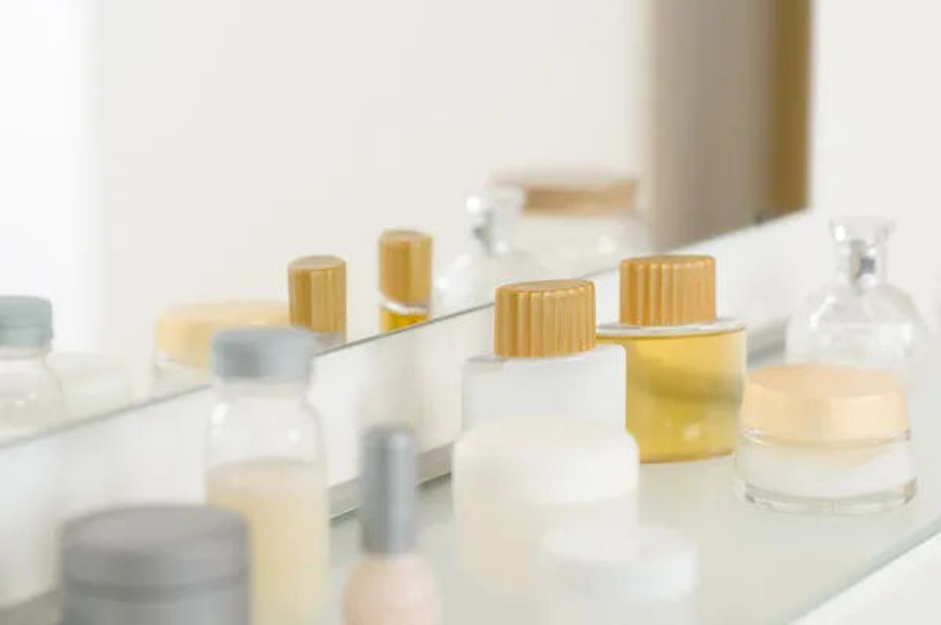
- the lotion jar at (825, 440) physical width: 67 mm
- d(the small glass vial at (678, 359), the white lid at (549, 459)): 181 mm
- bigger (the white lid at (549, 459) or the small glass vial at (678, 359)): the small glass vial
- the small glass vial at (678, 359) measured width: 50 mm
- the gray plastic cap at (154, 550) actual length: 58 mm
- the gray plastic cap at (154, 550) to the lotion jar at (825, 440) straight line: 331 mm
